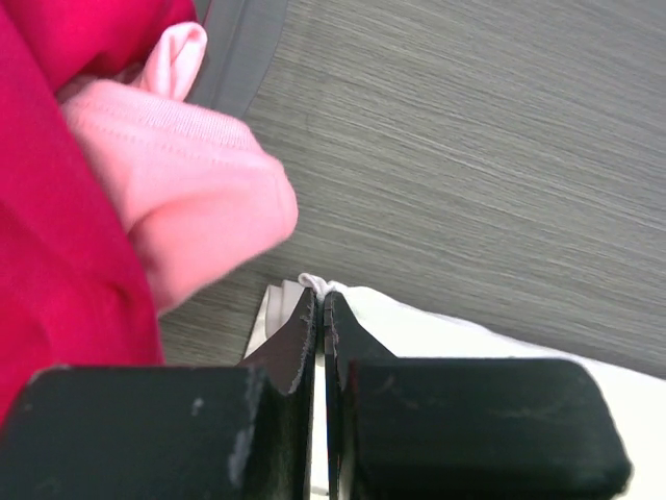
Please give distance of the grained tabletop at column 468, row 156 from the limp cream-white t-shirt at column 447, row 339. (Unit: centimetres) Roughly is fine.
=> 13 centimetres.
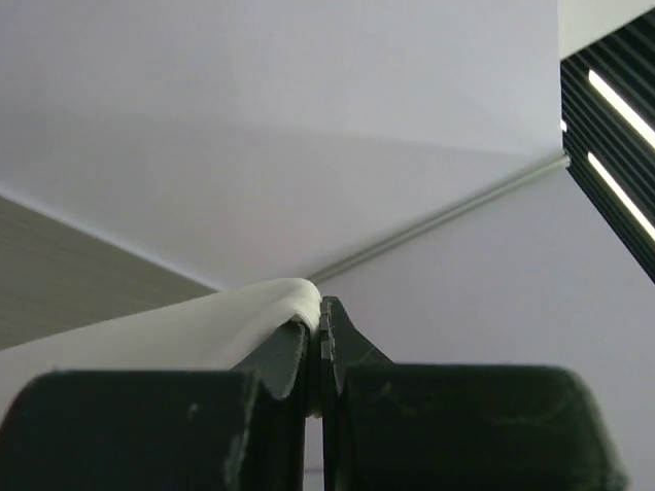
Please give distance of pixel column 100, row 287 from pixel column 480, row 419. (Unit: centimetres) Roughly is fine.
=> 86 centimetres.
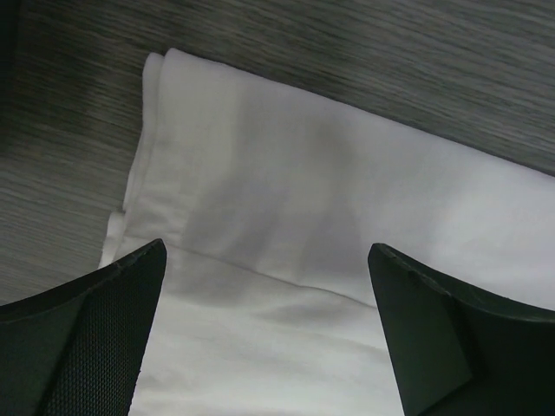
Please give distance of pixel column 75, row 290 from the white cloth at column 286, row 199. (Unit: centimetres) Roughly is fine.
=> 10 centimetres.
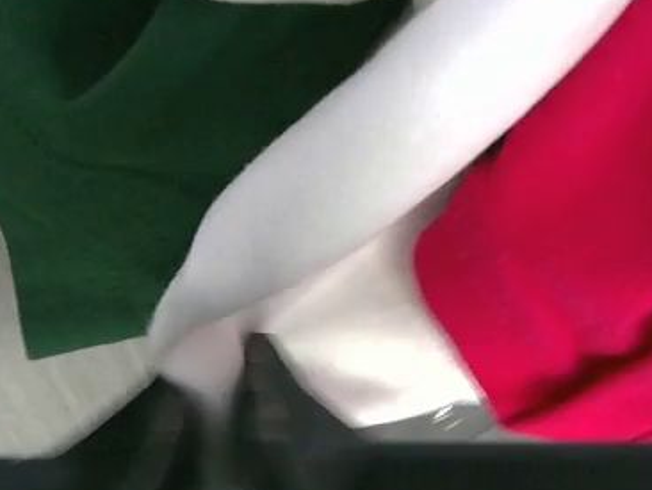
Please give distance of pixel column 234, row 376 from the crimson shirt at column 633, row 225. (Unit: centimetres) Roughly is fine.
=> 8 centimetres.
